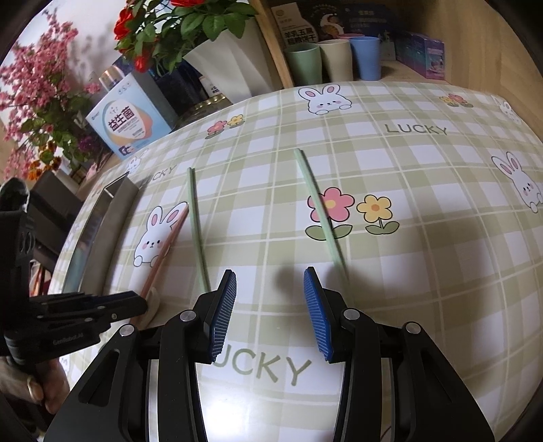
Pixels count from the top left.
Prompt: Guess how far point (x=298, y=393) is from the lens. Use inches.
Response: 4.0

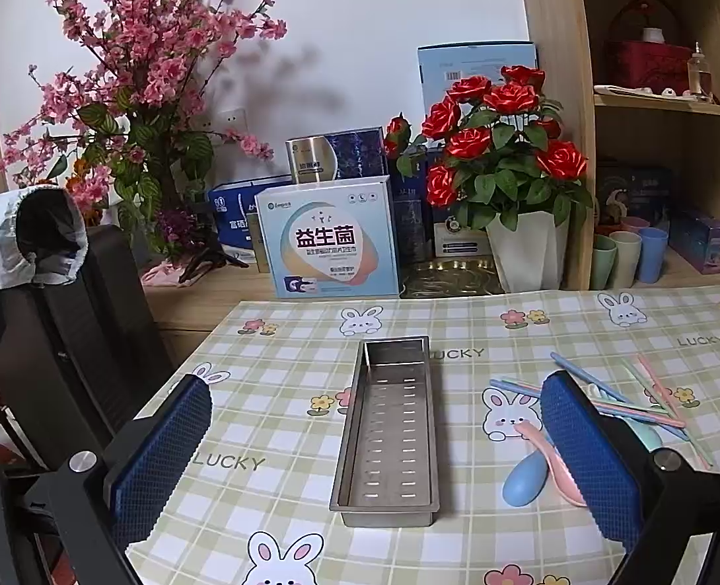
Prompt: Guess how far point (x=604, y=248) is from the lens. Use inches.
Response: 26.8

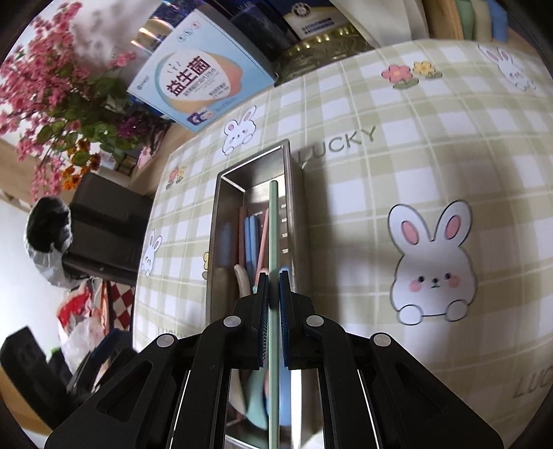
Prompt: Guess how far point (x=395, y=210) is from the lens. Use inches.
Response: 6.0

